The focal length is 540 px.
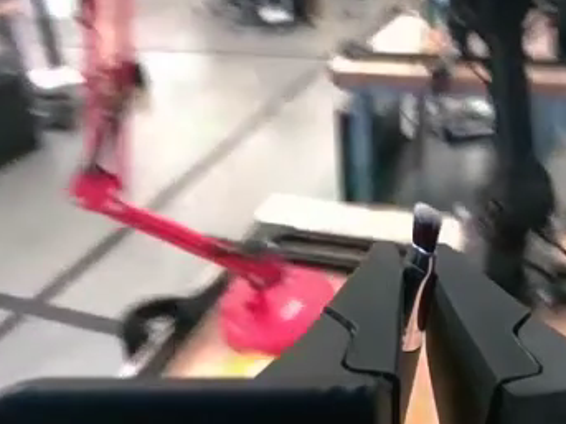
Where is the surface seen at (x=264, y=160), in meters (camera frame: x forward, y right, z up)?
(3.073, -0.093, 0.292)

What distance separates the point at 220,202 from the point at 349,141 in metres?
0.772

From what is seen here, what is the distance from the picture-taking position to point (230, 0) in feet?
18.683

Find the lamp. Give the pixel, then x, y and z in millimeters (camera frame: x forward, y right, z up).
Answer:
(264,299), at (664, -19, -105)

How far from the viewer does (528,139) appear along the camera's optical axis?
1.942ft

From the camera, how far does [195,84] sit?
14.388 ft

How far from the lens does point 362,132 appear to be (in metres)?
1.839

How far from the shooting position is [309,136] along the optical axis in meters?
3.316

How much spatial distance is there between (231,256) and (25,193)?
2.715m

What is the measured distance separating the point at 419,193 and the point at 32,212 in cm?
191.0

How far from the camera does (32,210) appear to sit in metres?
2.864

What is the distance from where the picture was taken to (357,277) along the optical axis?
8.7 cm

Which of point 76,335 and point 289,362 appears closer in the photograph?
point 289,362

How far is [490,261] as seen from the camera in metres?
0.658

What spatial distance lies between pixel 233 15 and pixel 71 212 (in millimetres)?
3740

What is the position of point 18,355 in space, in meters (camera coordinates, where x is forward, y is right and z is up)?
(1.952, -0.869, -0.477)

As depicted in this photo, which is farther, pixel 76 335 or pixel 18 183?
pixel 18 183

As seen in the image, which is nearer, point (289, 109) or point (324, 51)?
point (289, 109)
